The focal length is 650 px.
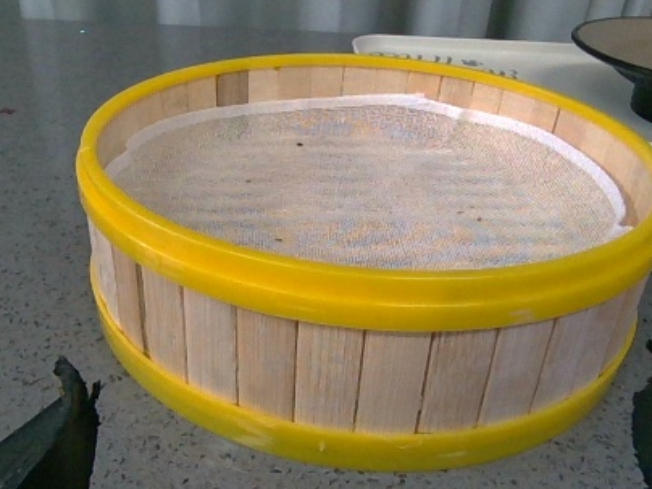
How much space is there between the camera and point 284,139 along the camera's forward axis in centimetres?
33.9

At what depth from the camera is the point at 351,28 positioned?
0.715m

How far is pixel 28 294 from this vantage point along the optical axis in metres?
0.256

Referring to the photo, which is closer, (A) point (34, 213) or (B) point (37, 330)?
(B) point (37, 330)

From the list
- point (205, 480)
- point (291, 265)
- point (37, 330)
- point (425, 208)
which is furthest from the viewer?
point (425, 208)

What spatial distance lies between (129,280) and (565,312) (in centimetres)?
12.6

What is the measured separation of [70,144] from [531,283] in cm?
31.9

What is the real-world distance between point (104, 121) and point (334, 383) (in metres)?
0.145

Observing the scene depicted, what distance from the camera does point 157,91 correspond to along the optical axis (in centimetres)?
29.4

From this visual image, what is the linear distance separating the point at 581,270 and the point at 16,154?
330mm

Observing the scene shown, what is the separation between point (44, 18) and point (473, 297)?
0.688m

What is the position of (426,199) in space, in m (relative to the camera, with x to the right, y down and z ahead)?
(0.045, -0.020, 0.295)

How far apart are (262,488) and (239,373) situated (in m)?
0.034

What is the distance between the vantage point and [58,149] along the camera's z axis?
15.35 inches

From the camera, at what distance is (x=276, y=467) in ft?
0.625

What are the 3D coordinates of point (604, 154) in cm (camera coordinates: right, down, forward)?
(11.9, -3.9, 28.2)

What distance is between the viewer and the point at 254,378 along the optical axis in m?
0.181

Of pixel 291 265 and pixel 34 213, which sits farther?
pixel 34 213

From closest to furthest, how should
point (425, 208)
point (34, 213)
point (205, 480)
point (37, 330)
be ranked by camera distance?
point (205, 480) < point (37, 330) < point (425, 208) < point (34, 213)

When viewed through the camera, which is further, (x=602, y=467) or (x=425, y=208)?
(x=425, y=208)

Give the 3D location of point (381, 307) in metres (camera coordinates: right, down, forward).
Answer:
(0.014, 0.016, 0.162)

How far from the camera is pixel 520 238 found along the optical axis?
26.7 centimetres

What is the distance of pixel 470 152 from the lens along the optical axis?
0.336 meters
